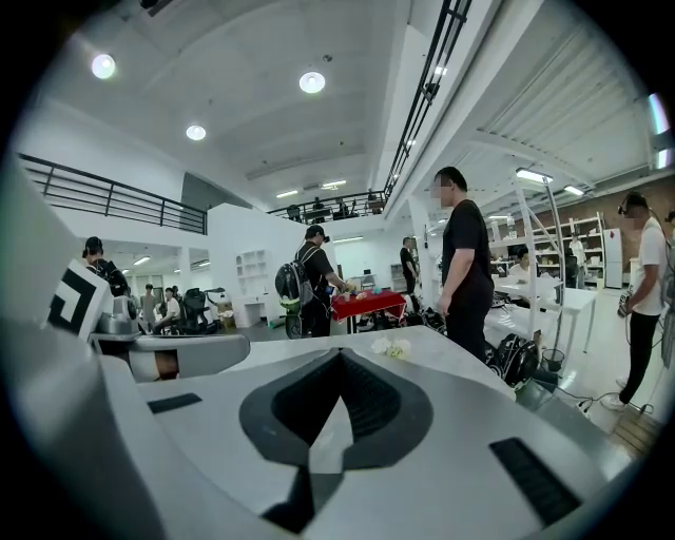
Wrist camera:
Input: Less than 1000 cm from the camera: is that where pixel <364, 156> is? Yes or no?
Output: Yes.
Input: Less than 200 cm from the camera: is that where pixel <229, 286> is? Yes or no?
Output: No.
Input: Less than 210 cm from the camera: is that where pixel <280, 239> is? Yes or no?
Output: No.
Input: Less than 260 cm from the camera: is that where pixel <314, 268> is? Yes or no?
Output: Yes.
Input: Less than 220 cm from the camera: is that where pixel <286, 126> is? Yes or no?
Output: No.
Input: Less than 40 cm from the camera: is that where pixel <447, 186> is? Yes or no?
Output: No.
